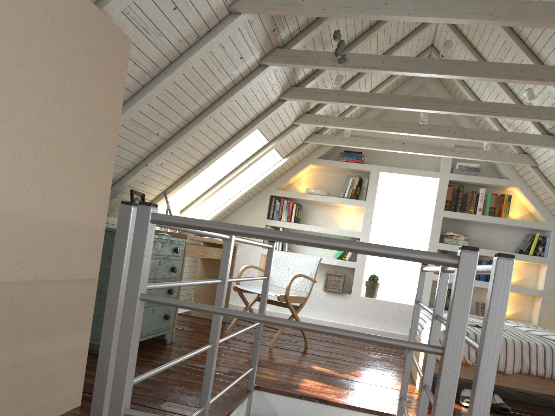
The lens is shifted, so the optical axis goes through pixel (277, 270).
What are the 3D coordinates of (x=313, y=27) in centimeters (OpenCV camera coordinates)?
(21, -144, 282)

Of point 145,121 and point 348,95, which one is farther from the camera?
point 348,95

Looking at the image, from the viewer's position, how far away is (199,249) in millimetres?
3935

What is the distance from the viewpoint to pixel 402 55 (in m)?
4.20

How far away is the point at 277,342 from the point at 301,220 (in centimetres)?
170

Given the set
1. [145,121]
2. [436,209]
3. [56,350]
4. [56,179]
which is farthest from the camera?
[436,209]

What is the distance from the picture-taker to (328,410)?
2.65 meters

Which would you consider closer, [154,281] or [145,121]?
[145,121]

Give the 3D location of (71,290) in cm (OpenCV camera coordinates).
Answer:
(-79, 8, 183)

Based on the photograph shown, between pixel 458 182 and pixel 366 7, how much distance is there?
3155mm

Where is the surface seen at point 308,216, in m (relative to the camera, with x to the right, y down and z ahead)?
(0.35, -0.59, 5.33)

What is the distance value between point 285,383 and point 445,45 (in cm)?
213

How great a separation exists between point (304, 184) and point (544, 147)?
7.99 feet

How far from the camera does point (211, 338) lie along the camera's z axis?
6.04 feet

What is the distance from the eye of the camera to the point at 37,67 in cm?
149

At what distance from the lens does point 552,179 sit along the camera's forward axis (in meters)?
4.14

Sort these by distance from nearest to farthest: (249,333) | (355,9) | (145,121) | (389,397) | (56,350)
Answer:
(56,350)
(355,9)
(145,121)
(389,397)
(249,333)

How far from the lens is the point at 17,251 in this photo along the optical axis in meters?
1.52

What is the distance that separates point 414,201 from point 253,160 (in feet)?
6.76

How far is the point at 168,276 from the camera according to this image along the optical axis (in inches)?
128

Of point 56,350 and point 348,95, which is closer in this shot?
point 56,350

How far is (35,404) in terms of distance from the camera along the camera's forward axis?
68.0 inches

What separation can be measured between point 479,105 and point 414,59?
76 centimetres
